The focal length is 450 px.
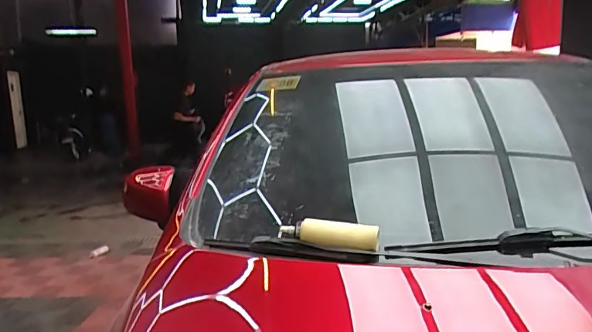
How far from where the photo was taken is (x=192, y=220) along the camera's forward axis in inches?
42.78

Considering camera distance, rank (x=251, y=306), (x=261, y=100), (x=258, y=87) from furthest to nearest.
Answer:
(x=251, y=306) > (x=261, y=100) > (x=258, y=87)

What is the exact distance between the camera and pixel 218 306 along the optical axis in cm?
166.3

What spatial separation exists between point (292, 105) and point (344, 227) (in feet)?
2.127

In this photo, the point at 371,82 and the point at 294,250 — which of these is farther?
the point at 371,82

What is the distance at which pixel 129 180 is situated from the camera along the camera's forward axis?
4.753 feet

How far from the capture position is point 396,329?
1534 mm

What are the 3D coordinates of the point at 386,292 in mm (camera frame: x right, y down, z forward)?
(294, 412, 1471)

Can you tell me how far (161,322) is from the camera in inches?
64.06

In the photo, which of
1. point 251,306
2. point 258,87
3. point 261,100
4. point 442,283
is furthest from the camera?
point 251,306

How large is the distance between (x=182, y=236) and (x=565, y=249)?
79.5cm

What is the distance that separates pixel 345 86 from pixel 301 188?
84.6 centimetres

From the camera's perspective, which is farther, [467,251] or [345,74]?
[345,74]

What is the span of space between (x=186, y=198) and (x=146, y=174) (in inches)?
14.93

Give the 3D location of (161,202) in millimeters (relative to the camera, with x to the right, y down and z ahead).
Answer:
(-400, 109, 1344)

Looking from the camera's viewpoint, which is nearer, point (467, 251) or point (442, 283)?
point (467, 251)

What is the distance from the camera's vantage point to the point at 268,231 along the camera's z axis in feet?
3.148

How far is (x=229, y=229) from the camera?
1.029 m

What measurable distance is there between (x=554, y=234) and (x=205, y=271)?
1.078 meters

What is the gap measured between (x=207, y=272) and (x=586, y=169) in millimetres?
1152

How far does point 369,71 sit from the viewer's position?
1717 mm

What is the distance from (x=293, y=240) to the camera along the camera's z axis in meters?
0.891

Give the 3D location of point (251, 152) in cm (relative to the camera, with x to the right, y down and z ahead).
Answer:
(-12.0, -3.6, 121.3)
